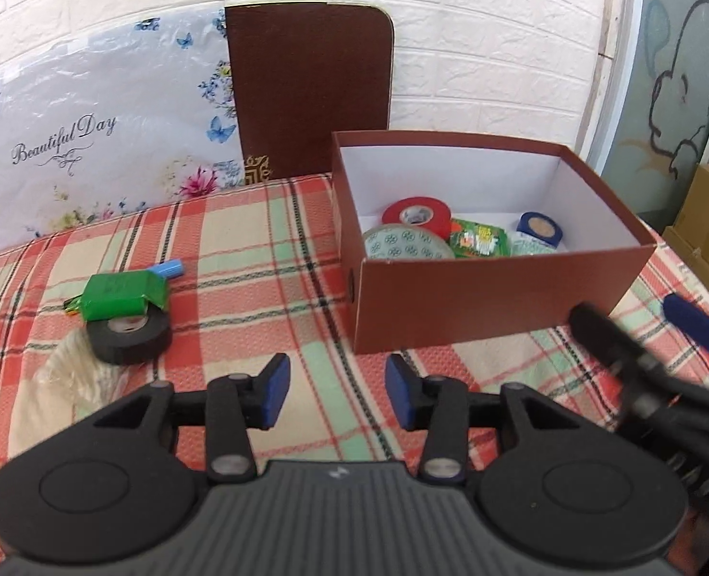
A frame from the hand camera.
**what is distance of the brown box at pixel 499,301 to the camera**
244 millimetres.

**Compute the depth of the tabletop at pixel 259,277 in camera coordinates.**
324 millimetres.

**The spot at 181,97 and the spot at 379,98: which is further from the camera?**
The spot at 379,98.

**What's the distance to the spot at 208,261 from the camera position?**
333 millimetres.

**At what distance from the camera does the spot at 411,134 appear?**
322 millimetres.

